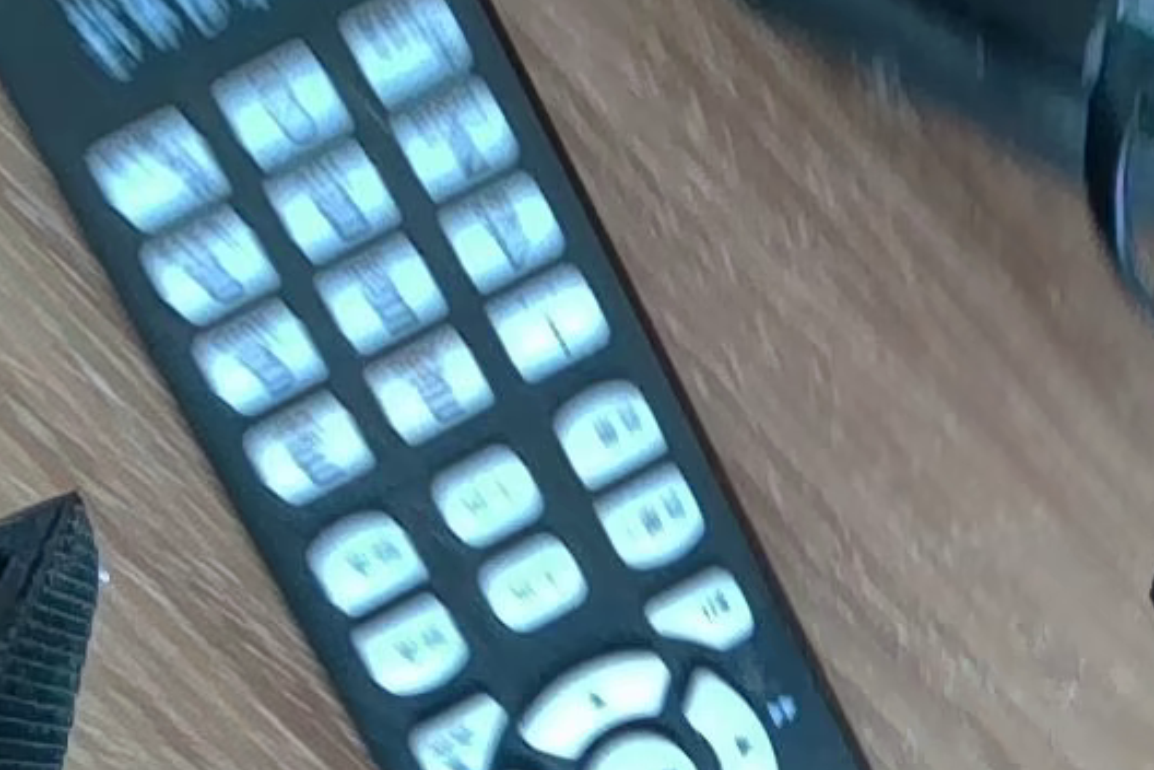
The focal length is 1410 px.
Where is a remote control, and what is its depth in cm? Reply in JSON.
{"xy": [250, 53], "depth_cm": 15.2}
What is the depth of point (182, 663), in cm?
16.8
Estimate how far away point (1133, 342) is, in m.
0.17
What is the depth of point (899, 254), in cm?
17.2
